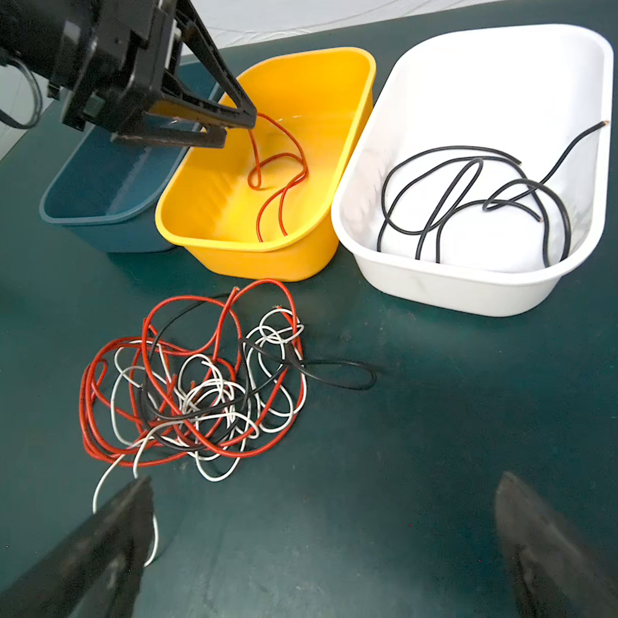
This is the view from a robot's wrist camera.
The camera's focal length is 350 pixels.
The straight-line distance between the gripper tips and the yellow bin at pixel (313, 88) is 16.4 inches.
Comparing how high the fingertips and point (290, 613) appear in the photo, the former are higher.
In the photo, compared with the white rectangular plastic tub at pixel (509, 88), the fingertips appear lower.
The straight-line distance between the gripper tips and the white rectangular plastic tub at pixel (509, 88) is 15.2 inches.
